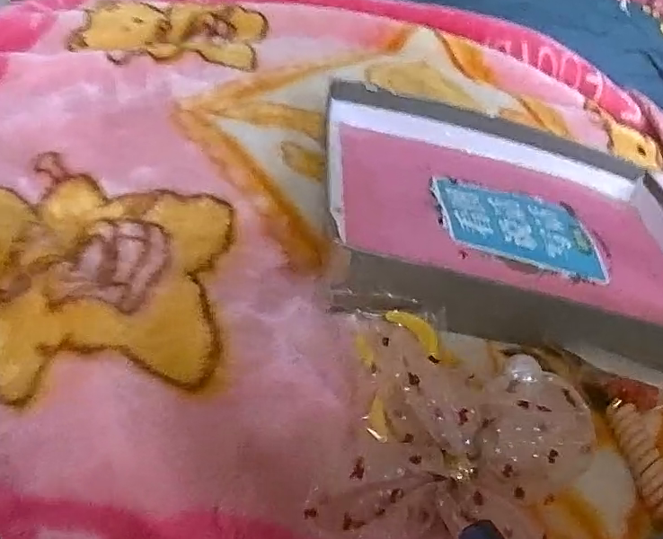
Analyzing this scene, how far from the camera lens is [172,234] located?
295 millimetres

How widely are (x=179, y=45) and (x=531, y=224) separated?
37.2 cm

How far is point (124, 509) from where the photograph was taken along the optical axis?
0.548ft

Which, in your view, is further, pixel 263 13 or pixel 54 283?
pixel 263 13

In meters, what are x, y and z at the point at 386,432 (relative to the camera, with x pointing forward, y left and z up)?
(0.207, -0.022, -0.062)

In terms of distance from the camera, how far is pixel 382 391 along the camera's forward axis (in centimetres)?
21.2

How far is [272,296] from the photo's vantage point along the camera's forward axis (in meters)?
0.272

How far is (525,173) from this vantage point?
449 mm

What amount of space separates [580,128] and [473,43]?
0.162 metres

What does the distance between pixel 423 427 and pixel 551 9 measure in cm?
66.6

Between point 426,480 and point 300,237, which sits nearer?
point 426,480

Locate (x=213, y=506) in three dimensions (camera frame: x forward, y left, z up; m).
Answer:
(0.168, 0.038, -0.078)

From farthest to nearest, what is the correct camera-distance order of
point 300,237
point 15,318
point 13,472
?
point 300,237 > point 15,318 > point 13,472

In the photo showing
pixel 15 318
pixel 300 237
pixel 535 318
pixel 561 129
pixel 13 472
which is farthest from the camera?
pixel 561 129

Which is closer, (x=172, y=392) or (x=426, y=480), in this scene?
(x=426, y=480)

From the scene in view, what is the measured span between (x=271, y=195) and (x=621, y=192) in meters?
0.336

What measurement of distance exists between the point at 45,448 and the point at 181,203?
173 millimetres

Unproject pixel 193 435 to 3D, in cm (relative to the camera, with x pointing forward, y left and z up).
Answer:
(19.0, 5.0, -6.0)

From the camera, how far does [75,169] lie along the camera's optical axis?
1.084 feet

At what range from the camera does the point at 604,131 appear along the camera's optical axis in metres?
0.567

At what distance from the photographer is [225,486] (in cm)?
17.6

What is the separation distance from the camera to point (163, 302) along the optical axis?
245 mm

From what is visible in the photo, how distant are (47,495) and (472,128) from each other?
40.6cm
